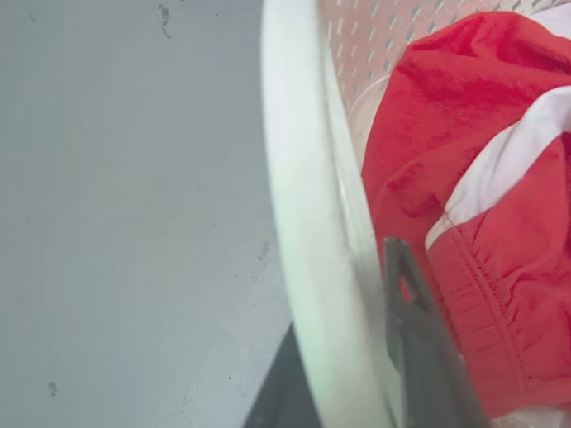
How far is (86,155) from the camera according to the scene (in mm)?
520

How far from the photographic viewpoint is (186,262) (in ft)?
1.590

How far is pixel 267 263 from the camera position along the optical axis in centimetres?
46.9

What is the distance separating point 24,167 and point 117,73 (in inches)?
5.91

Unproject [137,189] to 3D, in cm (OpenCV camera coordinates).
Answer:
(-16.3, -2.7, 50.6)

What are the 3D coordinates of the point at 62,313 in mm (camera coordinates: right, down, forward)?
(-239, 110, 497)

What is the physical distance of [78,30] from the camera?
546 mm

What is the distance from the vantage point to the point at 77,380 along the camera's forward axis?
1.589 ft

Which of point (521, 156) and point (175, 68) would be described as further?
point (175, 68)

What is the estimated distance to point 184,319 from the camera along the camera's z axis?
475 mm

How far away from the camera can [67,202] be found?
515 mm

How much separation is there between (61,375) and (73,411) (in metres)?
0.040

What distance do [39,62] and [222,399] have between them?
448 mm

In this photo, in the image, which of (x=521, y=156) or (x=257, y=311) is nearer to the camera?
(x=521, y=156)

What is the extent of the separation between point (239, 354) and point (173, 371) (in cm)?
7.2

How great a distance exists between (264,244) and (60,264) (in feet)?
0.738

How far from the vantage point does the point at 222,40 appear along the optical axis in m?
0.518

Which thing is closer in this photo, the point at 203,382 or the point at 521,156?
the point at 521,156

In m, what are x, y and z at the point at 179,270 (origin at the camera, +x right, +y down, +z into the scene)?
(-0.114, 0.063, 0.484)

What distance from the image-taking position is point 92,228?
0.506 meters

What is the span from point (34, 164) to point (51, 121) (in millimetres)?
53
